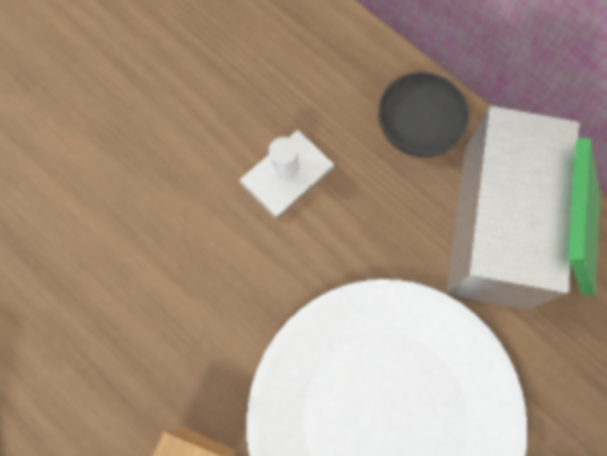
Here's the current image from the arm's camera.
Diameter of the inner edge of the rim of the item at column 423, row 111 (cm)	7.4cm
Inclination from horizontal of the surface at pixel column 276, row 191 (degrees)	0°
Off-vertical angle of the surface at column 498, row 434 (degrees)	70°
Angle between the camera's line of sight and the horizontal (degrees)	73°
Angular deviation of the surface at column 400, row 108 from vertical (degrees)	90°
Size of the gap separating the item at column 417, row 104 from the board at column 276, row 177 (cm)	4.9cm
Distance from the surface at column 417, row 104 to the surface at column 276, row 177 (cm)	13.7cm
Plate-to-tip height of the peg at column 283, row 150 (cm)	3.3cm
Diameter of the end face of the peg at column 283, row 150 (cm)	2.1cm
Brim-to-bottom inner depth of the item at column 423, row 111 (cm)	1.3cm
